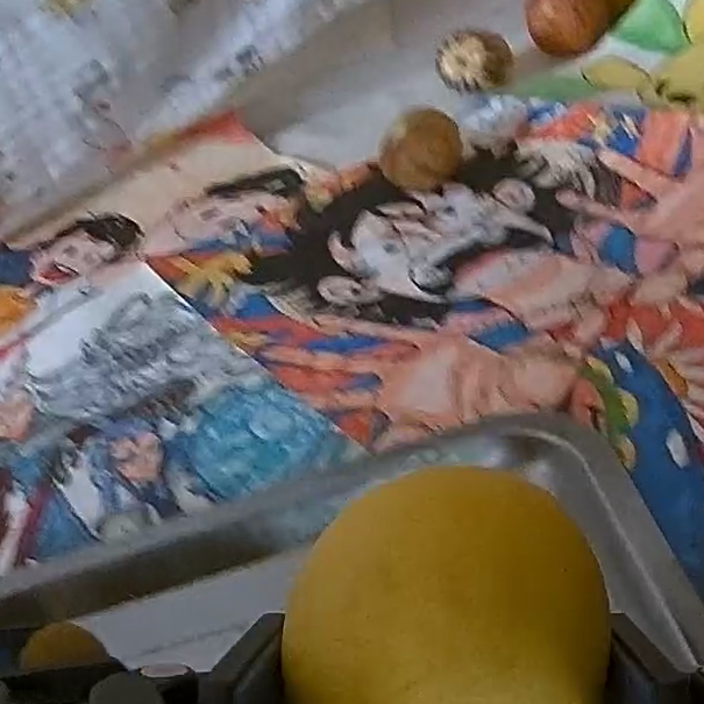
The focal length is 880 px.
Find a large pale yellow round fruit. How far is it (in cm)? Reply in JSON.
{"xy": [445, 644], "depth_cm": 10.9}
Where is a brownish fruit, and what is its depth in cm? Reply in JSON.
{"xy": [567, 14], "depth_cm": 59.7}
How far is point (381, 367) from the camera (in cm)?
36.5
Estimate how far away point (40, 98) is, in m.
0.47
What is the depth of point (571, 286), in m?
0.38
